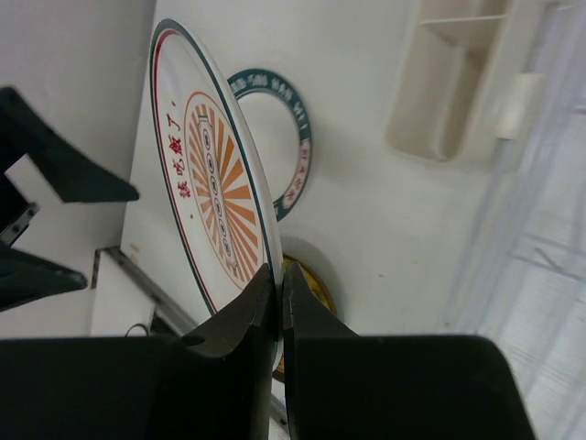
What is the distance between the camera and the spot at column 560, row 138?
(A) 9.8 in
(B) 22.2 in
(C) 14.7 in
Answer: A
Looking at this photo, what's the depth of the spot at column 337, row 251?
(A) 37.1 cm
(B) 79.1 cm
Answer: A
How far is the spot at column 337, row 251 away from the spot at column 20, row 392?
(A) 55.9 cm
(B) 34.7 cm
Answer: B
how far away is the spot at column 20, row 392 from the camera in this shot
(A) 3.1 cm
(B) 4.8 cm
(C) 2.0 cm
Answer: A
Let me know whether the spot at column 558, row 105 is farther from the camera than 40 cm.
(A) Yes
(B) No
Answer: B
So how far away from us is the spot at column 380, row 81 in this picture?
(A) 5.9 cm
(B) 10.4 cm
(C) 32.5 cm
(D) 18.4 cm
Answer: C
